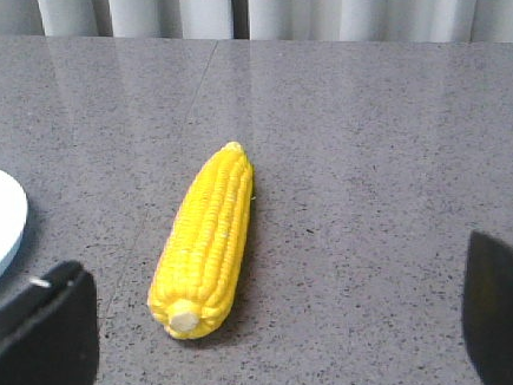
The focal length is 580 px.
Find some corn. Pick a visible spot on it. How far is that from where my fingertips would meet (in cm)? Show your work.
Where the fingertips would meet: pixel (287, 299), depth ≈ 11.7 cm
Corn: pixel (190, 295), depth ≈ 31.6 cm
Ahead = object depth - fingertip depth = 31.6 - 11.7 = 19.9 cm
Right of the fingertips ≈ -4.7 cm
Down from the fingertips ≈ 5.3 cm
Total distance = √(ahead² + right² + down²) = √(19.9² + (-4.7)² + 5.3²) = 21.1 cm
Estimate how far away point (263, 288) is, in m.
0.374
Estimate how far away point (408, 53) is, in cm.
69.0
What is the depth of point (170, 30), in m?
0.777
